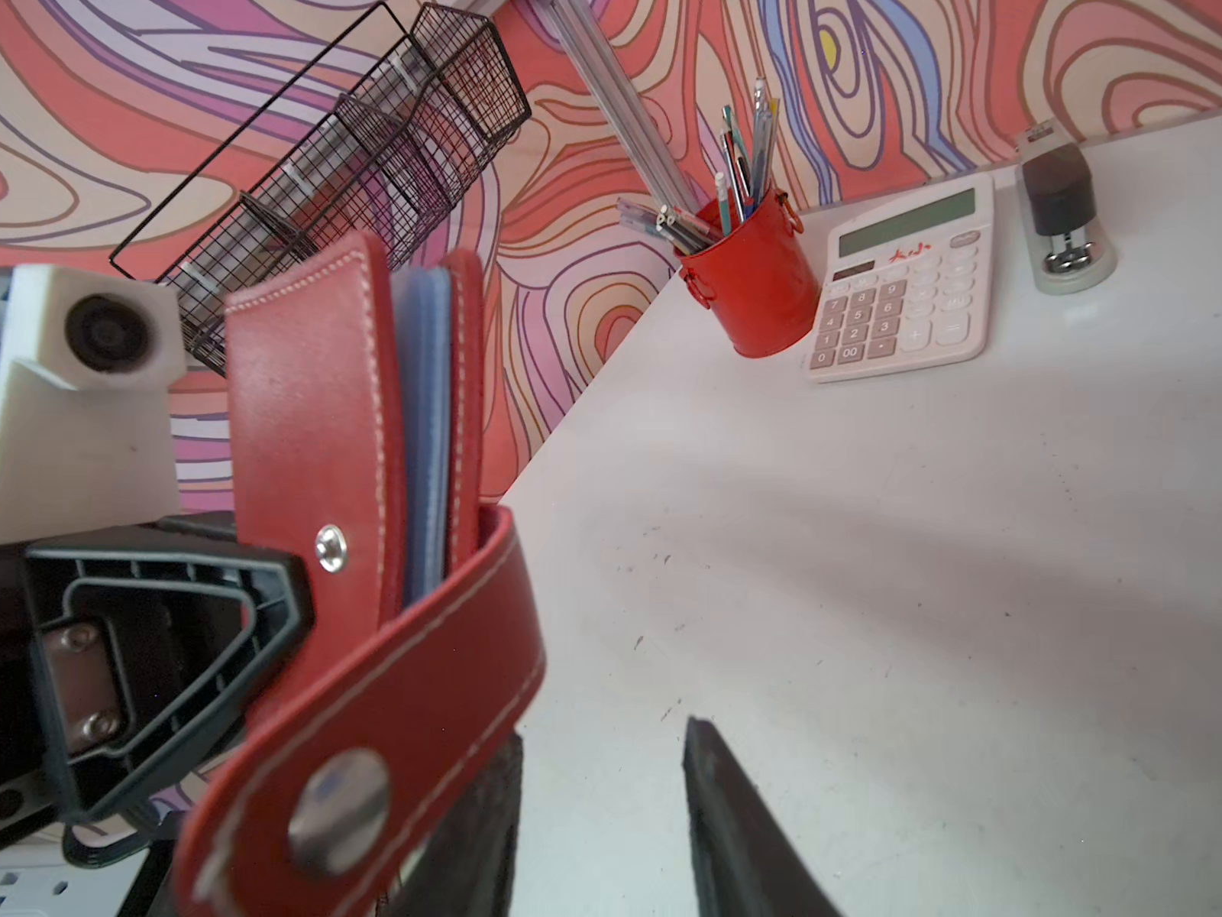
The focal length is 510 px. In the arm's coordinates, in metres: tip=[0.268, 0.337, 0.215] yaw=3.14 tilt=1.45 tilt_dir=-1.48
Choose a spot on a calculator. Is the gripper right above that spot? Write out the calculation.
Calculator: pixel (902, 290)
Where the gripper would land: (588, 750)
Error right in the picture ≈ 0.166 m
Error up in the picture ≈ 0.327 m
Picture right, in the arm's axes = (cos(yaw), sin(yaw)) = (cos(3.14), sin(3.14)) = (-1.000, 0.002)
Picture up, in the arm's axes = (-sin(yaw), cos(yaw)) = (-0.002, -1.000)
Move = error right · picture right + error up · picture up = 0.166 · (-1.000, 0.002) + 0.327 · (-0.002, -1.000) = (-0.167, -0.327) m
Target = tip + move = (0.268, 0.337) + (-0.167, -0.327) = (0.101, 0.010) m
Length of the move = √((-0.167)² + (-0.327)²) = 0.367 m
Lined up (within 0.02 m)? 0.367 ≥ 0.02, so no
